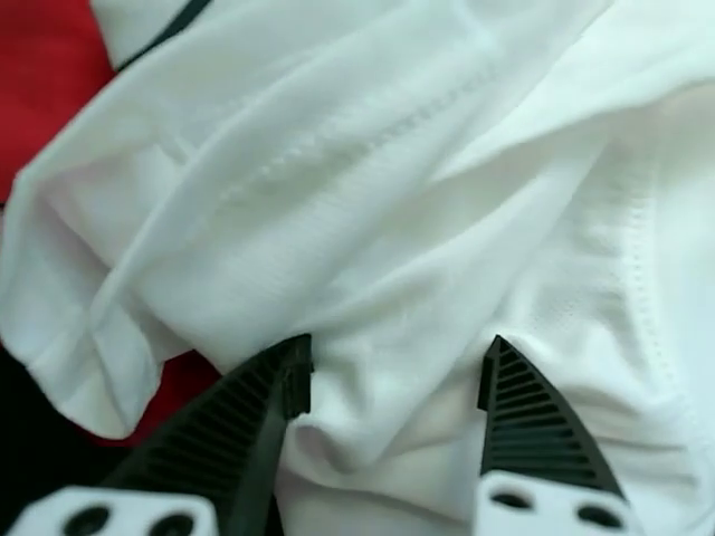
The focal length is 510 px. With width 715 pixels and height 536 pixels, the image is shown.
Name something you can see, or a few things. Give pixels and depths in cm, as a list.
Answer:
- white shirt [370, 191]: 14.0 cm

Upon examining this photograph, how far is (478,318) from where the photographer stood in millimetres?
146

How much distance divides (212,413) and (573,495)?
0.232ft

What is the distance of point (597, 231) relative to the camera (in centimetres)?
15.8

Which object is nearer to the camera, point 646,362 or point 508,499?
point 508,499

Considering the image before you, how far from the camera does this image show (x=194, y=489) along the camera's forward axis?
90 millimetres

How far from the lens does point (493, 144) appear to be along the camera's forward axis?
0.478 feet

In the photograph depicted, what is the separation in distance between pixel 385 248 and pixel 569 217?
6.1 cm

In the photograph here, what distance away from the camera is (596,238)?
158 mm

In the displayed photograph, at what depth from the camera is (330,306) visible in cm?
14.7

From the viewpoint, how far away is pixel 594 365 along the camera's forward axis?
5.77 inches

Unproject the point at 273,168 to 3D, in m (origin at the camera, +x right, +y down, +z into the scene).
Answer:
(-0.020, -0.025, 0.138)

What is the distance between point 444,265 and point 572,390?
0.051 meters

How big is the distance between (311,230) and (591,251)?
87 mm

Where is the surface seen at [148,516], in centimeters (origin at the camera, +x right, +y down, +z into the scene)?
(-3.1, 4.0, 7.9)

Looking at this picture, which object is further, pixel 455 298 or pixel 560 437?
pixel 455 298

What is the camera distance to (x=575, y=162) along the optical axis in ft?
0.501
